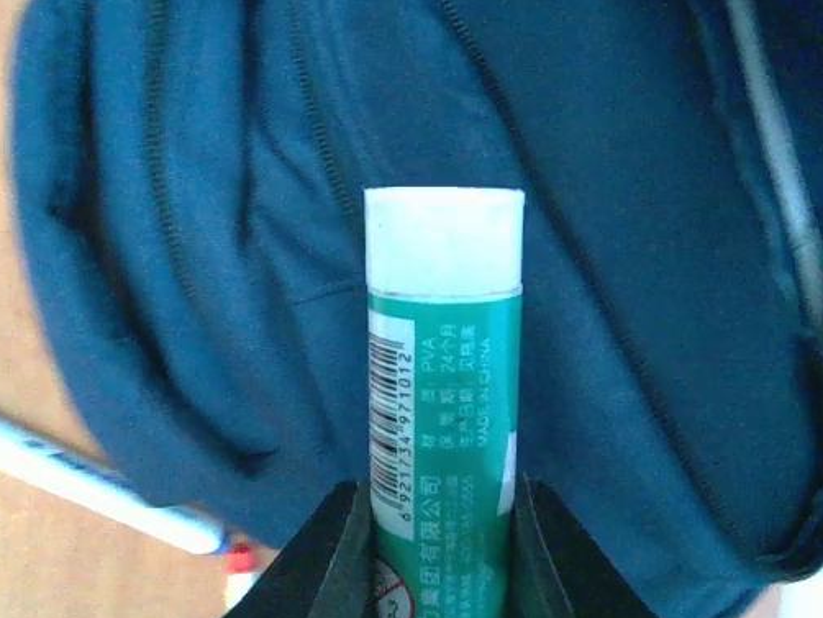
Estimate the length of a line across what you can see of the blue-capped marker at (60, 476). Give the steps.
True span ≈ 1.4 cm
Endpoints: (52, 493), (71, 453)
Span in the image = √((71 − 52)² + (493 − 453)²) = 44 px
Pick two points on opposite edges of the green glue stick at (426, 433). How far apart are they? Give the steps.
True span ≈ 1.8 cm
Endpoints: (369, 433), (515, 433)
Span in the image = 515 − 369 = 146 px
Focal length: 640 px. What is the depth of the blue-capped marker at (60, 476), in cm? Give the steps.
Depth = focal length × true span / span in the image = 640 × 1.4 / 44 = 20.4 cm
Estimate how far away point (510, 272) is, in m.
0.076
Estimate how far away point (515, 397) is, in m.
0.081
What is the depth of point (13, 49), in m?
0.192
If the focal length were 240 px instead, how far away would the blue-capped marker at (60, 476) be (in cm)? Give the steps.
Depth = focal length × true span / span in the image = 240 × 1.4 / 44 = 7.6 cm
